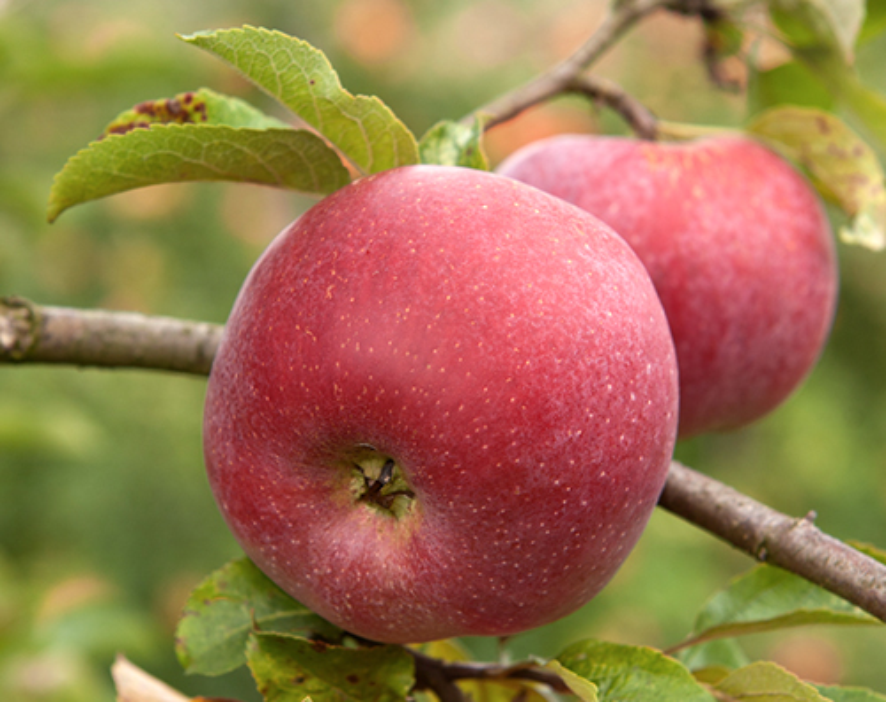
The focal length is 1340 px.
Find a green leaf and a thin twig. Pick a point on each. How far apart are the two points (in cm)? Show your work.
Green leaf: at (197, 160), depth ≈ 21.6 cm
Thin twig: at (617, 103), depth ≈ 30.5 cm
Offset across the image ≈ 8.4 cm
Depth offset = 30.5 − 21.6 = 8.9 cm
Straight-line distance = √(offset across the image² + depth offset²) = √(8.4² + 8.9²) = 12.2 cm
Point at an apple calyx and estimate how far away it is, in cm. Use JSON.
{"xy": [381, 484], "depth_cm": 20.3}
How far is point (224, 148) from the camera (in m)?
0.213
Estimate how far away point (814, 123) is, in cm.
29.1
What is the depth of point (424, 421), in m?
0.192
